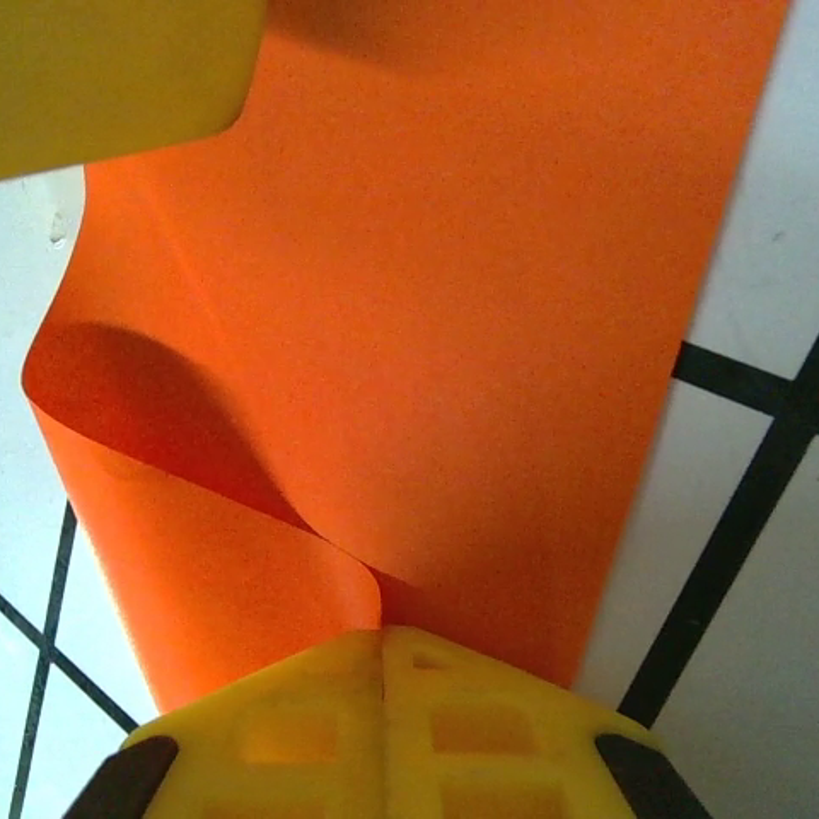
In the wrist image, what vertical offset does the paper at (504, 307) have from the end effector's pointing axis in centimeters? Number only. Use signs: + is up. -> +4.8
left/right distance from the fingertips to the paper
In centimeters, please. Number only. Positive means right. -> +1.4
How far forward must the end effector still travel before its fingertips draw even with the paper in centimeters? Number only. -> 1.0
